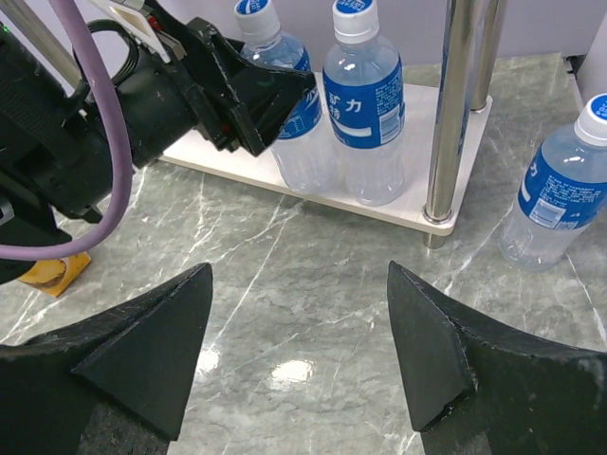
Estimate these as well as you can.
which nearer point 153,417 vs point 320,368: point 153,417
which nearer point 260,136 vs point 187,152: point 260,136
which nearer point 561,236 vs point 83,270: point 561,236
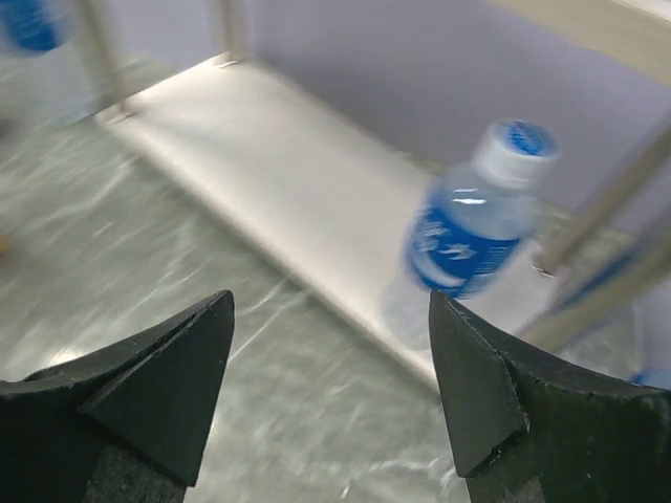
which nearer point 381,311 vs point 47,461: point 47,461
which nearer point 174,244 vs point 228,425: point 228,425
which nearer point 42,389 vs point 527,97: point 42,389
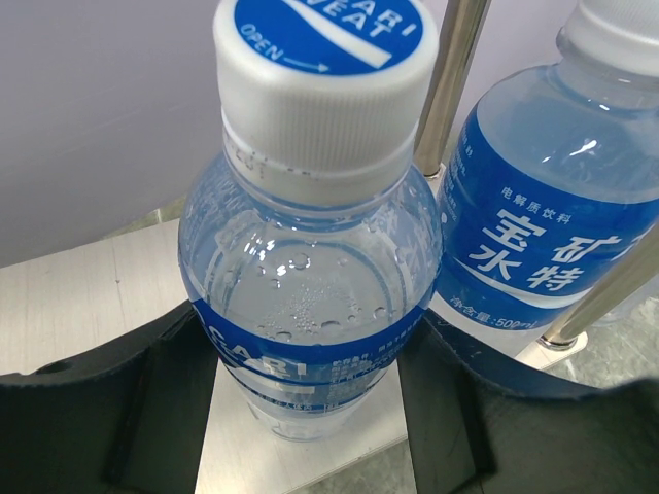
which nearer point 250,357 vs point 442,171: point 250,357
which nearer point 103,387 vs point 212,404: point 103,387
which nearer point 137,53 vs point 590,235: point 590,235
